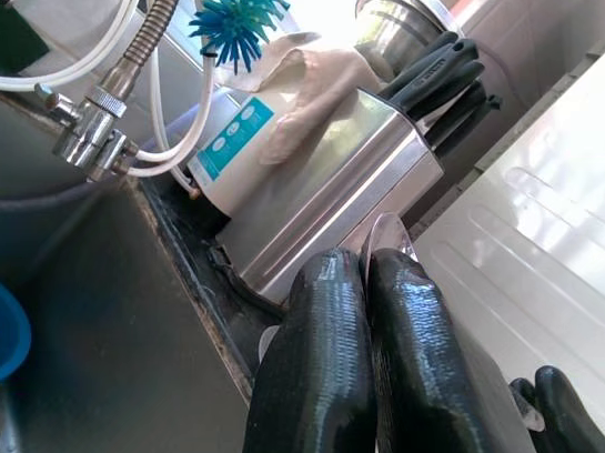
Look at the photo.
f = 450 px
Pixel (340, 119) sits 18.1 inches from the camera.
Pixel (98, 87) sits 11.4 inches from the camera.
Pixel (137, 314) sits 15.1 inches from the camera.
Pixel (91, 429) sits 14.3 inches from the camera.
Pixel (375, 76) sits 19.2 inches from the camera.
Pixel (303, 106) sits 18.7 inches from the camera.
